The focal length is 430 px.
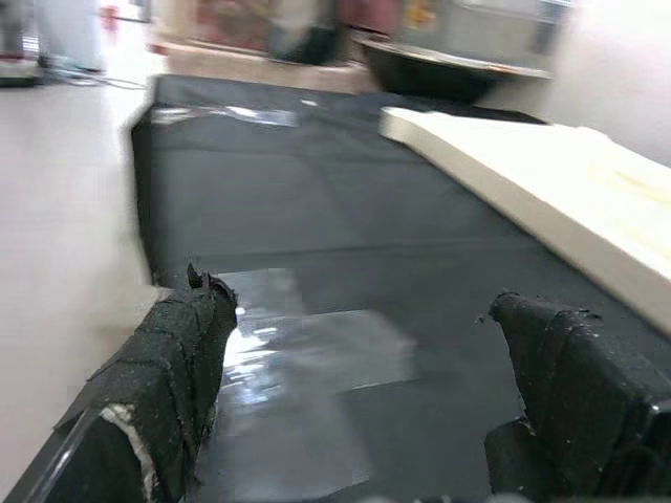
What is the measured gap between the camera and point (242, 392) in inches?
7.73

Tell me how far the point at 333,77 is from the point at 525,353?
1124 millimetres

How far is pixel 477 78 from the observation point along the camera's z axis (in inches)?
33.51

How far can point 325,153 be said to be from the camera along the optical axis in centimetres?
49.9

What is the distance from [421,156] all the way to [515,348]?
19.27 inches

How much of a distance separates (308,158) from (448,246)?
19.6 centimetres

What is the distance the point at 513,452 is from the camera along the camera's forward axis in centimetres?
8.5

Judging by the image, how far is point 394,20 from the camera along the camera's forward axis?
3.169ft

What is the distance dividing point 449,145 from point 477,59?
0.45 m

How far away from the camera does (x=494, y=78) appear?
0.85 meters

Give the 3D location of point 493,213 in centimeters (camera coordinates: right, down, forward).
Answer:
(15.6, -4.0, 43.9)

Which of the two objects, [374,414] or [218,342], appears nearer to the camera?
[218,342]

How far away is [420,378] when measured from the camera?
223 millimetres

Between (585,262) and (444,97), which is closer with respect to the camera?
(585,262)

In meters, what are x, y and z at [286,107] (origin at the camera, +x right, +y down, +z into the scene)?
(-0.082, -0.221, 0.652)

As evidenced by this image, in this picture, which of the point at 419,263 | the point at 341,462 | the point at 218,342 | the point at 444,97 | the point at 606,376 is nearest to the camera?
the point at 606,376

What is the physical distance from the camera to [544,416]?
8.0 cm
